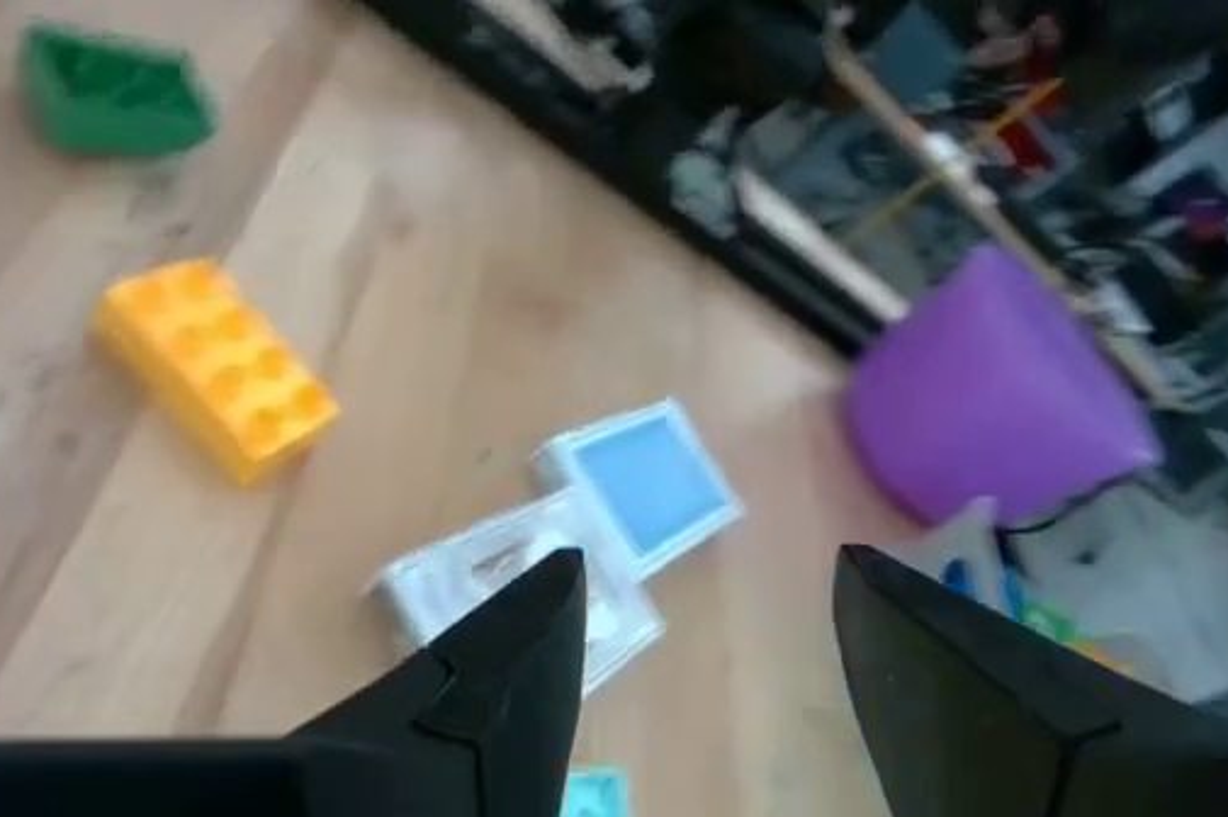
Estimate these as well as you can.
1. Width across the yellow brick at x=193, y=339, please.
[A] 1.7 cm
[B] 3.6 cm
B
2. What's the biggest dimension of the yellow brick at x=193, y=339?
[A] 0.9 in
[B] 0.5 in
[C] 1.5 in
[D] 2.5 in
D
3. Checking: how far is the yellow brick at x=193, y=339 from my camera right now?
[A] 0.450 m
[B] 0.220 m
B
